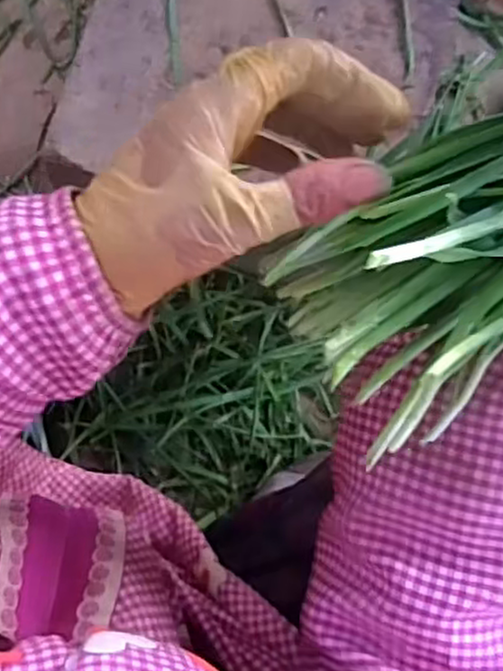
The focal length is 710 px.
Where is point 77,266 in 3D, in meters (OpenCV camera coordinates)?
(-0.061, -0.024, 0.244)

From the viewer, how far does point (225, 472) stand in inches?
29.40

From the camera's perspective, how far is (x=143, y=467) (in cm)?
73.2

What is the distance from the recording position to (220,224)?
0.797ft

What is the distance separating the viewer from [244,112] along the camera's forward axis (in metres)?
0.253

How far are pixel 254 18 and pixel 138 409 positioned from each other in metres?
0.383

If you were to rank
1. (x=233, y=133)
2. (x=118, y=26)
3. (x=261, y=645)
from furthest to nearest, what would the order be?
1. (x=118, y=26)
2. (x=261, y=645)
3. (x=233, y=133)

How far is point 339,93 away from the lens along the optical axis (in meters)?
0.268

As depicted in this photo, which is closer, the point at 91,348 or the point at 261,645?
the point at 91,348

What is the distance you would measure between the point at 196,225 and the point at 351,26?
1.395ft

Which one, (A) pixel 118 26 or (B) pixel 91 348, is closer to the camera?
(B) pixel 91 348

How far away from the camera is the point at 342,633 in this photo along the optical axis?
36.3cm

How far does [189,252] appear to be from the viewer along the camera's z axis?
24.7cm

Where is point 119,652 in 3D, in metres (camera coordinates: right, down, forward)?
(-0.052, 0.123, 0.278)

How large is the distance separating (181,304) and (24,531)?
0.386 metres

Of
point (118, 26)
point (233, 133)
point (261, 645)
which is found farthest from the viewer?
point (118, 26)

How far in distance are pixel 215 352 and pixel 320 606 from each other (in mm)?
396

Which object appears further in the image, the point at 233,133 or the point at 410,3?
the point at 410,3

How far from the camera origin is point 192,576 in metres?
0.468

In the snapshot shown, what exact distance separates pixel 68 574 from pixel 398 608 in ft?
0.571

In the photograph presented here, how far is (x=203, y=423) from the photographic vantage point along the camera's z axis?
73.9 centimetres

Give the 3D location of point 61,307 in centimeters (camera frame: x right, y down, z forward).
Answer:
(-6.7, -1.0, 24.4)

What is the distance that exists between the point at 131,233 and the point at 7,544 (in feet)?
0.692
